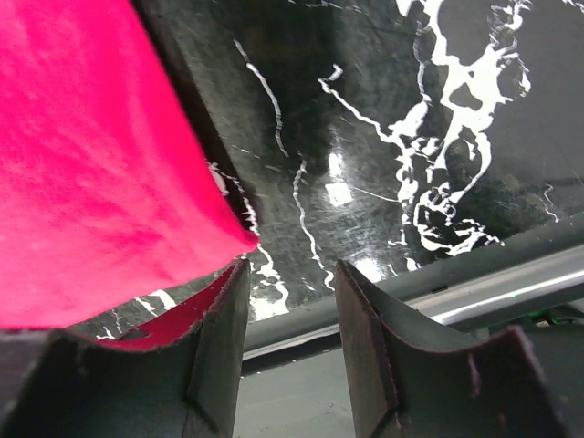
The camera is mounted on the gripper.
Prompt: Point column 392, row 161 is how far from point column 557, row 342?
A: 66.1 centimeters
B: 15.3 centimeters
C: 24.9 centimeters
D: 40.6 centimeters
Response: B: 15.3 centimeters

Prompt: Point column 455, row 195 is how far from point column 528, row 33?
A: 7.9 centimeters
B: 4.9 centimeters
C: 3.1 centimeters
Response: A: 7.9 centimeters

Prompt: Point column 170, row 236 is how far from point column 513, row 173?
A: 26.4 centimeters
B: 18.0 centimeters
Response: B: 18.0 centimeters

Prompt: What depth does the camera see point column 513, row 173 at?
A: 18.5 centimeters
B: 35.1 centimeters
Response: A: 18.5 centimeters

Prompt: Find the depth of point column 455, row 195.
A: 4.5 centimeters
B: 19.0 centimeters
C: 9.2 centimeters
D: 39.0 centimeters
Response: B: 19.0 centimeters

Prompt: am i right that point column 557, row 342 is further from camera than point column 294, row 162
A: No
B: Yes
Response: A: No

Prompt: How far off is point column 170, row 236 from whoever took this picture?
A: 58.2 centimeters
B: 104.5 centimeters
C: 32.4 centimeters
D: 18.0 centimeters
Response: D: 18.0 centimeters

